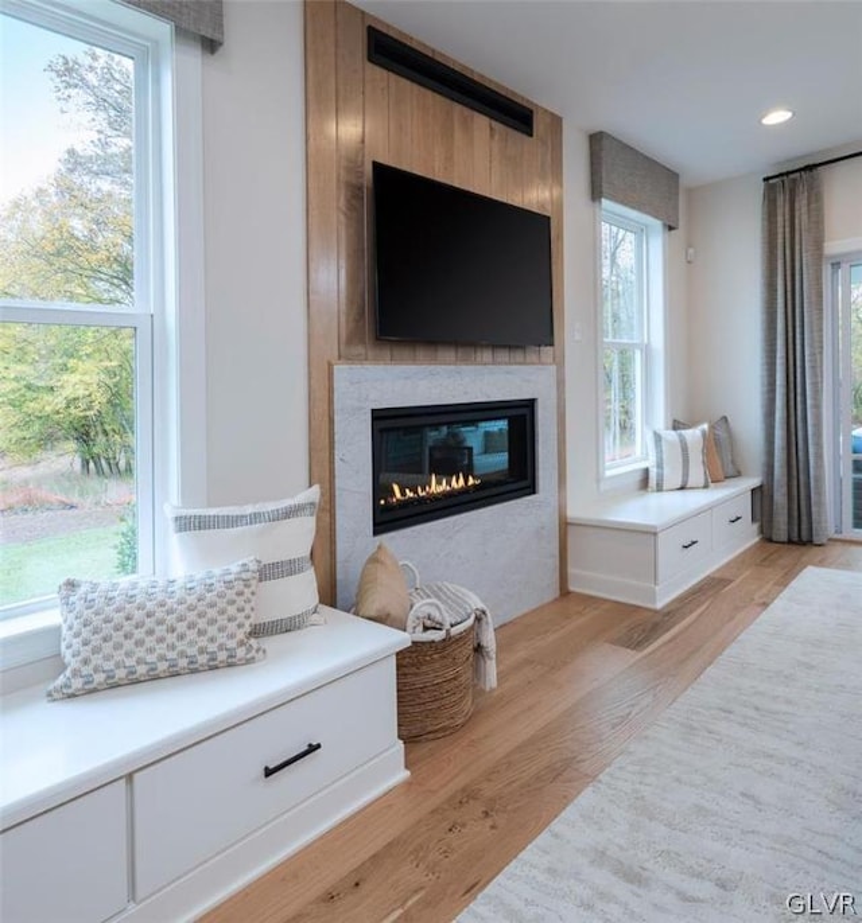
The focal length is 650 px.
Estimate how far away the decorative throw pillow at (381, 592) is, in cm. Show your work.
Endpoints: (381, 542), (381, 624)
Actual size ≈ 27.0 cm
Apparent size = 624 - 542 = 82 px
Depth = focal length · actual size / apparent size = 650 · 27.0 / 82 = 214.0 cm
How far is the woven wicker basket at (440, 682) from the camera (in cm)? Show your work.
Endpoints: (473, 622), (405, 743)
Actual size ≈ 45.2 cm
Apparent size = √((473 - 405)² + (743 - 622)²) = 139 px
Depth = focal length · actual size / apparent size = 650 · 45.2 / 139 = 211.4 cm
